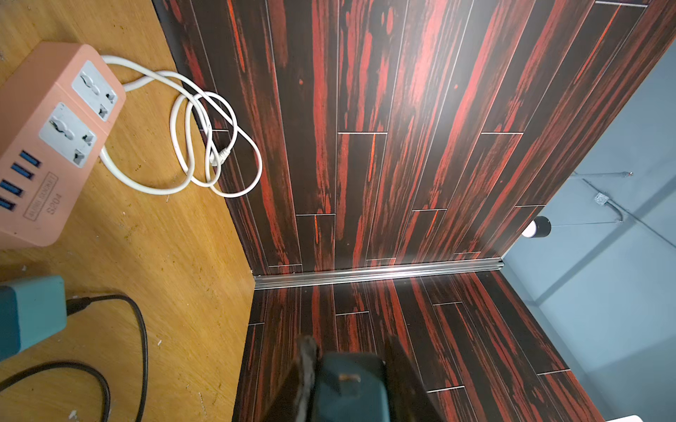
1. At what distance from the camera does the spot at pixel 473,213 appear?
29.1 in
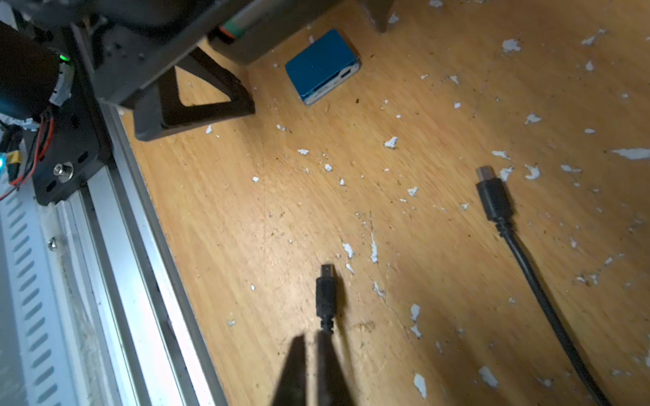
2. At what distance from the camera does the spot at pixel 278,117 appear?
8.0 in
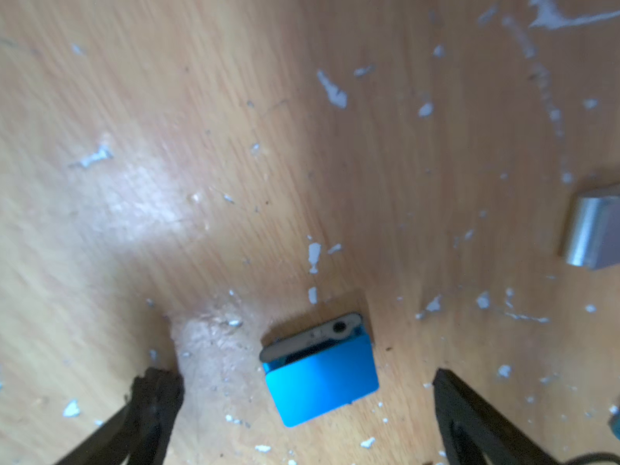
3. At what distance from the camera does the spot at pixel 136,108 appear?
2.7 in
